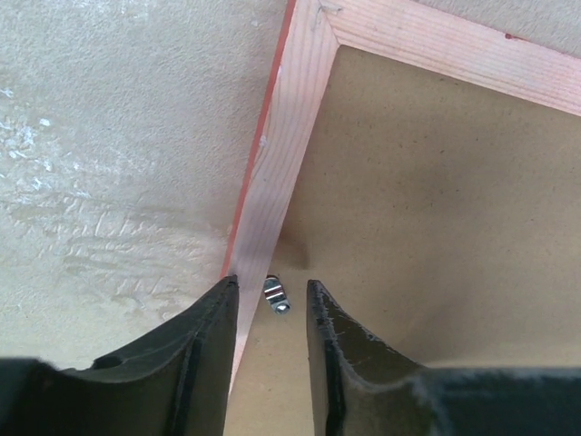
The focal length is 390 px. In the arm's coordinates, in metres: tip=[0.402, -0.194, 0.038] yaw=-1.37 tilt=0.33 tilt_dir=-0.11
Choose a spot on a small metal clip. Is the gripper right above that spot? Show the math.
Small metal clip: pixel (274, 294)
Going straight down, the gripper lands at: (270, 270)
Error right in the picture ≈ 0.002 m
Error up in the picture ≈ -0.015 m
Picture right, in the arm's axes = (cos(yaw), sin(yaw)) = (cos(-1.37), sin(-1.37)) = (0.199, -0.980)
Picture up, in the arm's axes = (-sin(yaw), cos(yaw)) = (0.980, 0.199)
Move = error right × picture right + error up × picture up = 0.002 × (0.199, -0.980) + (-0.015) × (0.980, 0.199) = (-0.014, -0.005) m
Goal = tip + move = (0.402, -0.194) + (-0.014, -0.005) = (0.388, -0.199) m
Distance to move = √((-0.014)² + (-0.005)²) = 0.015 m
Lined up (within 0.02 m)? 0.015 < 0.02, so yes
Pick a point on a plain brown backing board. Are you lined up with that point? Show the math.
Plain brown backing board: pixel (454, 229)
Going straight down, the gripper lands at: (270, 270)
Error right in the picture ≈ 0.076 m
Error up in the picture ≈ 0.013 m
Picture right, in the arm's axes = (cos(yaw), sin(yaw)) = (cos(-1.37), sin(-1.37)) = (0.199, -0.980)
Picture up, in the arm's axes = (-sin(yaw), cos(yaw)) = (0.980, 0.199)
Move = error right × picture right + error up × picture up = 0.076 × (0.199, -0.980) + 0.013 × (0.980, 0.199) = (0.028, -0.072) m
Goal = tip + move = (0.402, -0.194) + (0.028, -0.072) = (0.430, -0.266) m
Distance to move = √(0.028² + (-0.072)²) = 0.077 m
Lined up (within 0.02 m)? 0.077 ≥ 0.02, so no
